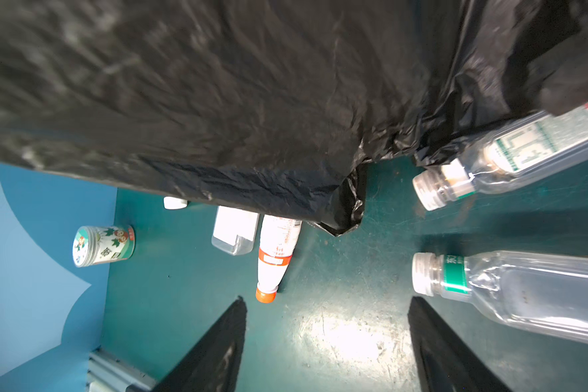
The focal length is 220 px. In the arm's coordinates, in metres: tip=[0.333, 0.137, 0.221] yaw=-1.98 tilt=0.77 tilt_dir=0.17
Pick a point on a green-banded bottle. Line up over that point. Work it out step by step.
Green-banded bottle: at (539, 293)
Spot straight below the gripper: (396, 253)
Gap right in the image ≈ 0.114 m
Gap up in the image ≈ -0.017 m
Image right, in the arm's axes = (cos(yaw), sin(yaw)) = (cos(-1.98), sin(-1.98)) = (-0.398, -0.917)
Image up, in the arm's axes = (-sin(yaw), cos(yaw)) = (0.917, -0.398)
Move = gap right × image right + gap up × image up = 0.114 × (-0.398, -0.917) + (-0.017) × (0.917, -0.398) = (-0.061, -0.098) m
New position = tip + move = (0.333, 0.137) + (-0.061, -0.098) = (0.272, 0.039) m
Length of the move = √((-0.061)² + (-0.098)²) = 0.115 m
Lined up already (within 0.02 m)? 0.115 ≥ 0.02, so no
